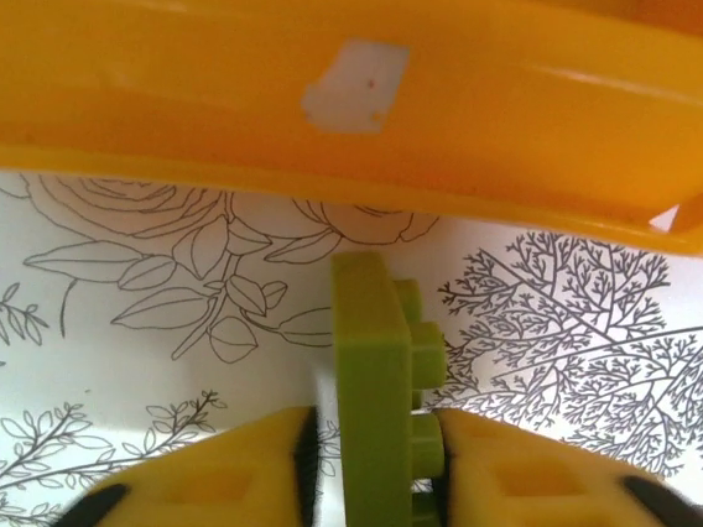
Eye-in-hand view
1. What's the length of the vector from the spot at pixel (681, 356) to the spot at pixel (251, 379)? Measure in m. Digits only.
0.090
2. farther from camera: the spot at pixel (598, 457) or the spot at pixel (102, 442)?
spot at pixel (102, 442)
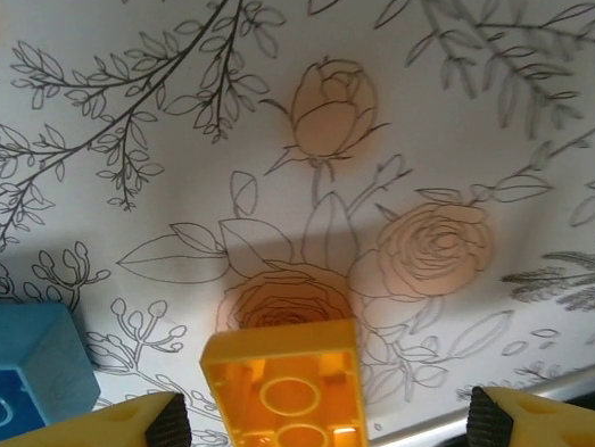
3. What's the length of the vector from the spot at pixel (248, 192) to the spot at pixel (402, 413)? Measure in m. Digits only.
0.082
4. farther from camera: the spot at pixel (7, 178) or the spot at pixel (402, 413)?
spot at pixel (402, 413)
